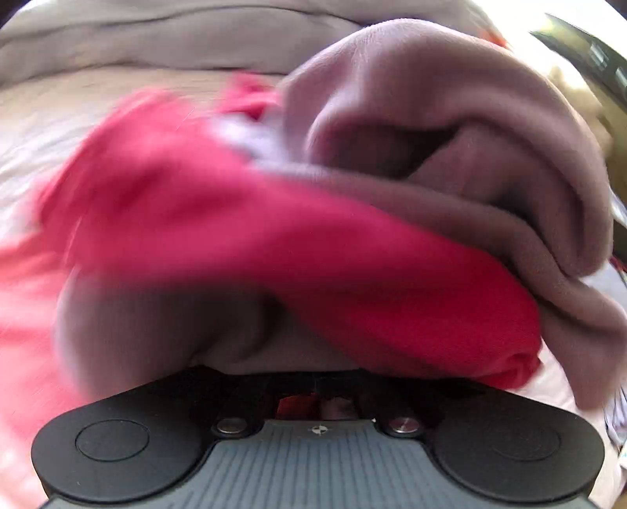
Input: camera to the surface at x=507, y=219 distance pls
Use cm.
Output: 6.1cm
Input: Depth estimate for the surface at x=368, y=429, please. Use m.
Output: 0.055m
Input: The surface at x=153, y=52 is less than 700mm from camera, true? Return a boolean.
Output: true
